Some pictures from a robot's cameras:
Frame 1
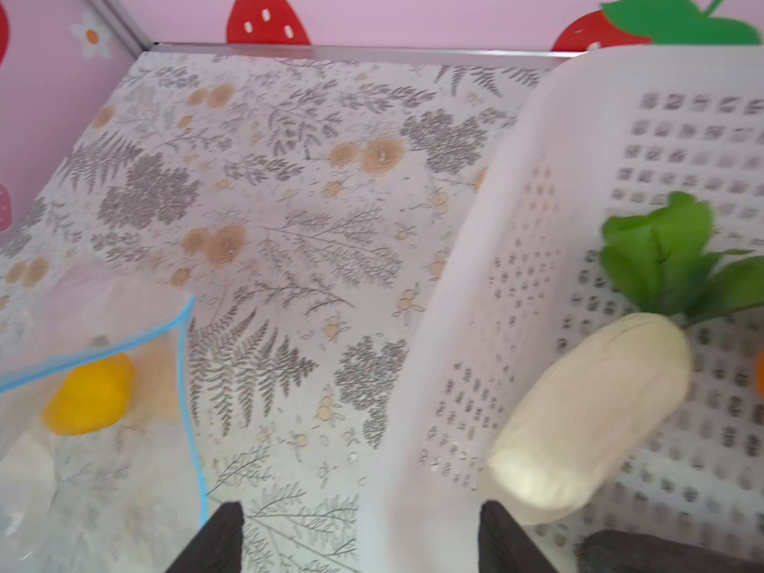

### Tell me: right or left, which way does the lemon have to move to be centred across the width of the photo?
right

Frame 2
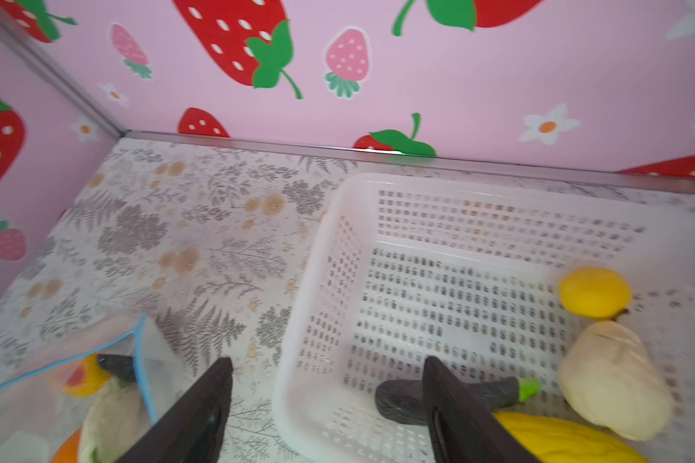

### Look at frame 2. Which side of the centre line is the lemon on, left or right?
right

